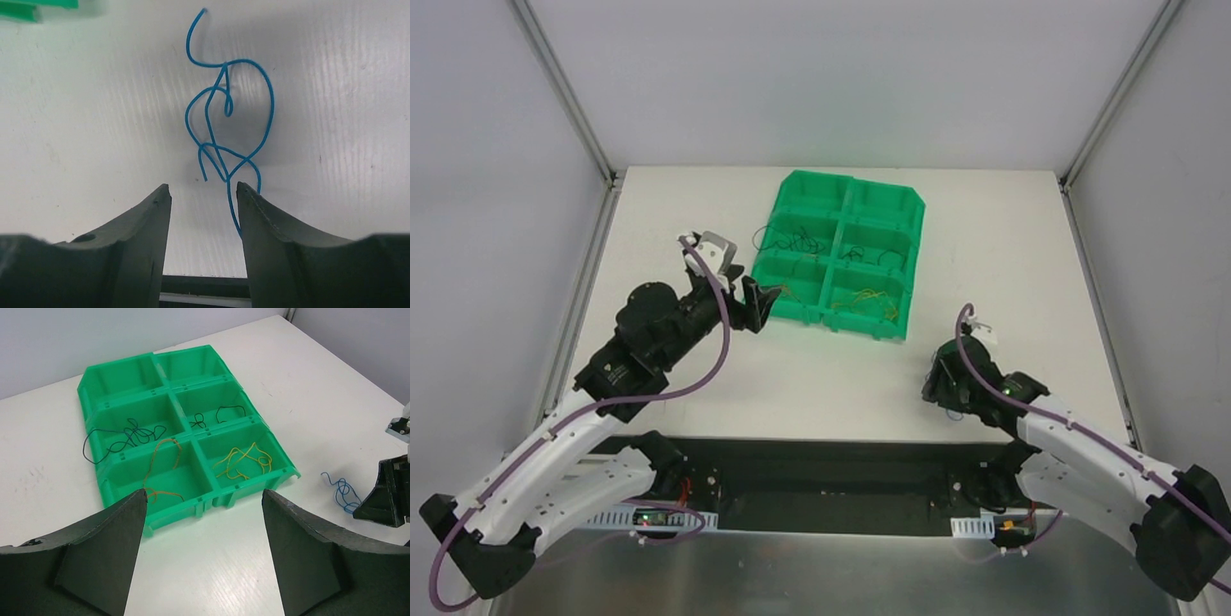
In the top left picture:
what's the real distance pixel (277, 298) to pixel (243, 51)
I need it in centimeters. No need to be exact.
12 cm
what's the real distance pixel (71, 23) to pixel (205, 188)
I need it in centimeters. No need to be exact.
14 cm
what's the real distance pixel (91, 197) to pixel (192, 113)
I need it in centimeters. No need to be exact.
11 cm
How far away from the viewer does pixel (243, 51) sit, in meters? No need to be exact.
0.14 m
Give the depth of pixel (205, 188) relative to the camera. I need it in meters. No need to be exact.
0.17 m
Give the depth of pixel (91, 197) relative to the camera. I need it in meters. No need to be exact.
0.20 m
